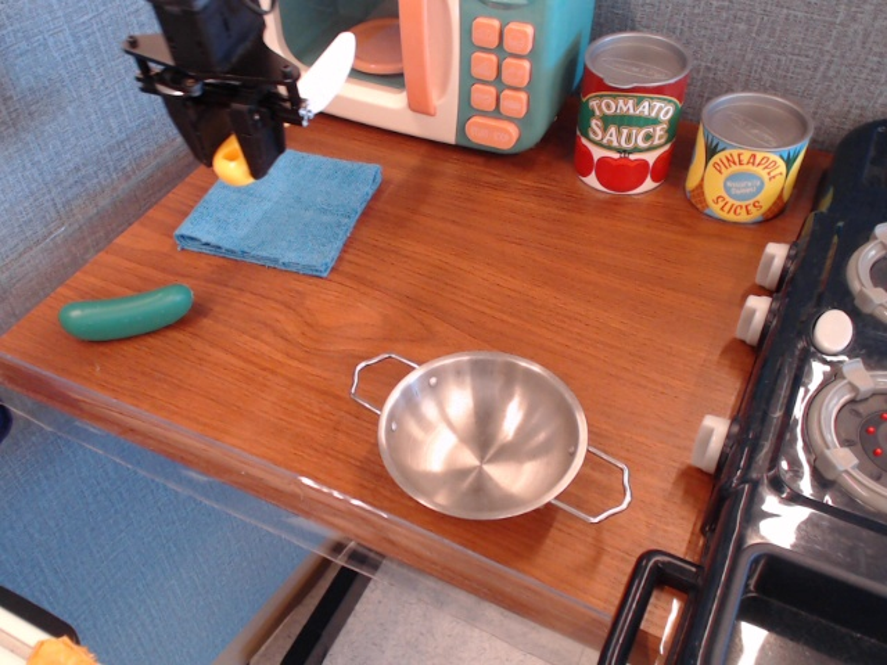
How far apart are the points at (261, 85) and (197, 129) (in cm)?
5.3
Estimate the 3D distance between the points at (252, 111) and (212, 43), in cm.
3.7
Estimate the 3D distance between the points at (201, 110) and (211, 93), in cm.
2.0
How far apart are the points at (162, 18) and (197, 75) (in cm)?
3.0
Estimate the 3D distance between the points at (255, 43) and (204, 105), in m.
0.05
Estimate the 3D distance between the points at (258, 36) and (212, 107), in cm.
5.2
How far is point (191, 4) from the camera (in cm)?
38.1
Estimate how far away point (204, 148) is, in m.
0.46
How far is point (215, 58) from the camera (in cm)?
40.4
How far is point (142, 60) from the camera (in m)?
0.44
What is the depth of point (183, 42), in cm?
40.2
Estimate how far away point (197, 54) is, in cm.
40.5
